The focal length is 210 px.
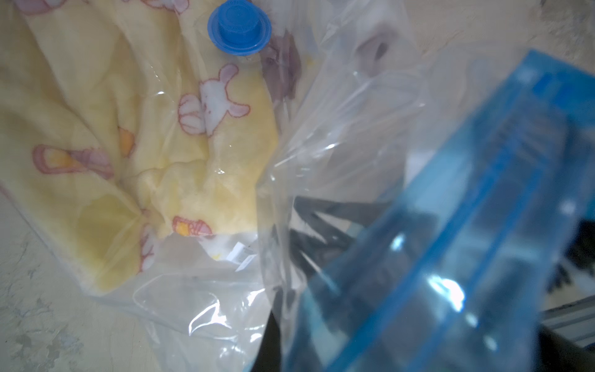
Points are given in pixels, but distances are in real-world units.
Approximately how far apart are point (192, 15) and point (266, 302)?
25.5 centimetres

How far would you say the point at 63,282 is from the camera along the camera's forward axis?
25.6cm

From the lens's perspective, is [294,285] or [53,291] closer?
[294,285]

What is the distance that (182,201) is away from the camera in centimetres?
17.7

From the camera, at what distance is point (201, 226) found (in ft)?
0.579

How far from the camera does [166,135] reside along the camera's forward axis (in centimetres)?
18.7

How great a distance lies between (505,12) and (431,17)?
0.341 feet

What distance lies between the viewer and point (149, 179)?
0.189m

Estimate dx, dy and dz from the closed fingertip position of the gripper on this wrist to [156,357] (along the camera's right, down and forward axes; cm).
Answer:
(-17.5, 16.0, 17.1)

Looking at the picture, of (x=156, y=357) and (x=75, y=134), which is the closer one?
(x=75, y=134)

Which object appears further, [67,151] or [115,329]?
[115,329]

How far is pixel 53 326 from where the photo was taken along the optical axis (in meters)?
0.260

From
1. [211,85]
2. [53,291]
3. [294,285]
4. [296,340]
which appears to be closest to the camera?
[296,340]

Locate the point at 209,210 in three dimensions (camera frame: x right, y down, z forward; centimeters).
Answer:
(-7.0, 2.3, 17.5)

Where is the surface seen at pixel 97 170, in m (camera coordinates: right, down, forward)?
(-0.171, -0.009, 0.182)

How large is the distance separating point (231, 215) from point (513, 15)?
1.382 ft

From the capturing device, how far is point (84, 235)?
0.166m

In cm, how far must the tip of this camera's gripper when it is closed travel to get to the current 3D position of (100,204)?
18.6

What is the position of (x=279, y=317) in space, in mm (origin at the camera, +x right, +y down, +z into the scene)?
(-5, 46, 75)

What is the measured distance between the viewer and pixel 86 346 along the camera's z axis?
0.265 metres

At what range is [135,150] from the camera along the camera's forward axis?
7.60 inches

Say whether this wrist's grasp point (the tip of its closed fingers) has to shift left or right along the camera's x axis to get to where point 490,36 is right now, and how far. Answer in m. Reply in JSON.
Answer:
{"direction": "right", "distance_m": 0.257}

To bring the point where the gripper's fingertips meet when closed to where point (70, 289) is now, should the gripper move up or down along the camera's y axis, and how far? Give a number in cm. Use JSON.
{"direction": "down", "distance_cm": 7.4}

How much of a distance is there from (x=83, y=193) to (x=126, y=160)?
1.58 inches

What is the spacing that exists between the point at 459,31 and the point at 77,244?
0.455m

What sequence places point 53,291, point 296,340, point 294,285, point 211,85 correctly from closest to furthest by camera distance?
1. point 296,340
2. point 294,285
3. point 211,85
4. point 53,291

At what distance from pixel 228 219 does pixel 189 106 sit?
9.9 cm
